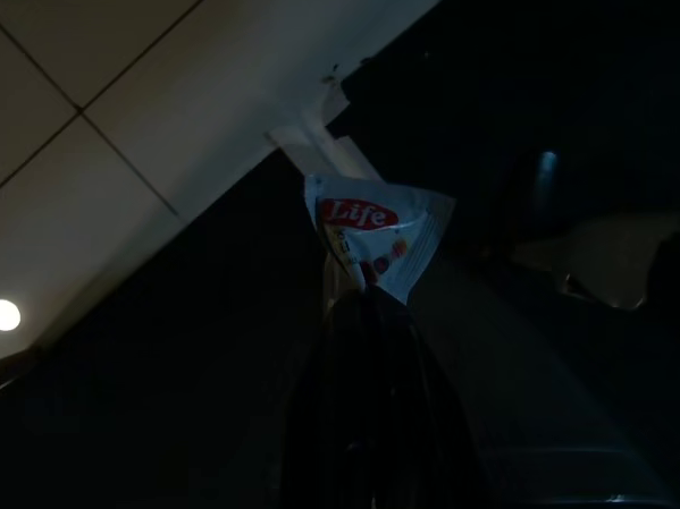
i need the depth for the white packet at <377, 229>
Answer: 12.2cm or so.
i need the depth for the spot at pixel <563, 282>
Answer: 42.2cm or so.
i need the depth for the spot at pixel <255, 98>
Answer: 50.7cm or so.
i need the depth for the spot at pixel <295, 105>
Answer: 51.4cm or so.
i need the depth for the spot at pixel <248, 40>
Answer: 49.1cm or so.
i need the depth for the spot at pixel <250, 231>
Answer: 54.2cm or so.
